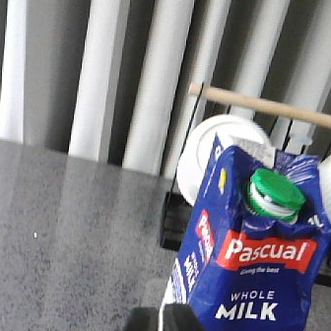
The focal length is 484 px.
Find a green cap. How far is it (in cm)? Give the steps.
Location: (274, 193)
Edge pixels: (248, 183), (301, 209)
Size in the image = √((301 - 248)² + (209 - 183)²) = 59 px
Real size ≈ 2.9 cm
Distance = focal length × real size / size in the image = 484 × 2.9 / 59 = 23.8 cm
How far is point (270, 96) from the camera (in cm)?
70.0
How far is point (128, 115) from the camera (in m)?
0.730
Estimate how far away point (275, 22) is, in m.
0.616
